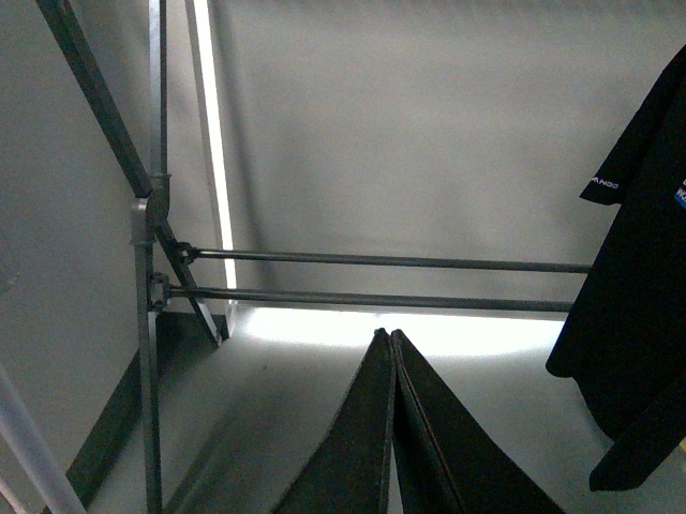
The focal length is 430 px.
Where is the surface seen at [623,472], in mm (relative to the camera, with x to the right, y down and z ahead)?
(501, 374, 756)

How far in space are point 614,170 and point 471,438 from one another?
0.92 m

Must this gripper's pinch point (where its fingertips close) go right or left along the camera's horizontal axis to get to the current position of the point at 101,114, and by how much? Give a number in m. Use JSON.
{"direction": "left", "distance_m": 0.425}

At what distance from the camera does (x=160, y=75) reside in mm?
886

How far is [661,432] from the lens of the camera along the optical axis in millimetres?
686

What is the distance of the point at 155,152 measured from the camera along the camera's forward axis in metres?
0.93

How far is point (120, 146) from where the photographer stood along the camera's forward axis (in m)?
0.78

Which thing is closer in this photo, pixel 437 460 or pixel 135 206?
pixel 437 460

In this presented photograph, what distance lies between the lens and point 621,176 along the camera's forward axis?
0.80 meters

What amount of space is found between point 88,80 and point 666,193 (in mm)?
939

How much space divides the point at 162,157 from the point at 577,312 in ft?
3.08

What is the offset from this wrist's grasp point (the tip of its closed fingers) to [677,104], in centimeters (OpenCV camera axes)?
(52.3, -27.2, 57.3)

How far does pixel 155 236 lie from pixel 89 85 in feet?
1.41

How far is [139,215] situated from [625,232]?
0.94 metres

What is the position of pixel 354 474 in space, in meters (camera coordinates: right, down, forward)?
(0.002, 0.030, 0.060)

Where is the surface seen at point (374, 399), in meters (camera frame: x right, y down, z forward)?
(0.006, 0.024, 0.075)

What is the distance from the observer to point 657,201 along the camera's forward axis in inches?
27.31

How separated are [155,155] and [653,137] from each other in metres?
0.98

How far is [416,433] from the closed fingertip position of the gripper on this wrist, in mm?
31

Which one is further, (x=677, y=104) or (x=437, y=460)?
(x=677, y=104)

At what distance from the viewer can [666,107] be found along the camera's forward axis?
711 mm

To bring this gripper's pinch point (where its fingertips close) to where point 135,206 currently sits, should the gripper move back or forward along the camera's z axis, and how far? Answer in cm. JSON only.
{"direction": "forward", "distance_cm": 78.2}

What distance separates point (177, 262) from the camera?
1.12 metres

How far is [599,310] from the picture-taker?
813 millimetres
